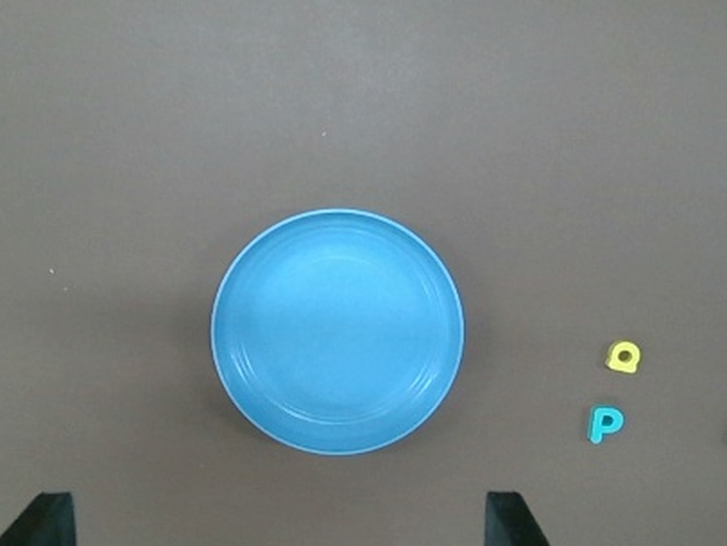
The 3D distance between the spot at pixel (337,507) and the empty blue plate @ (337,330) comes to 15.5cm.
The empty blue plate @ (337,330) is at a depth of 56.4cm.
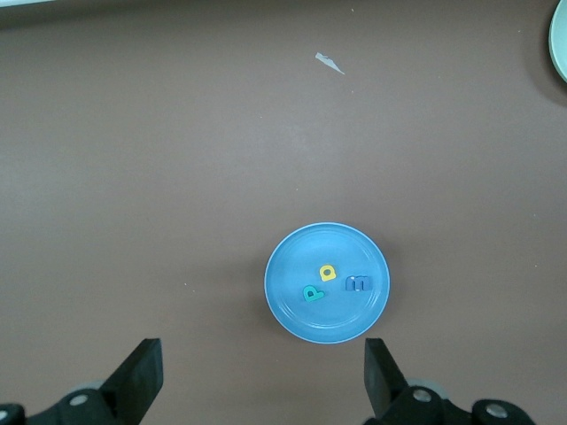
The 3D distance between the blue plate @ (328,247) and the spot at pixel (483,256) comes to 25.2cm.
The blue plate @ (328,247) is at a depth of 55.6cm.
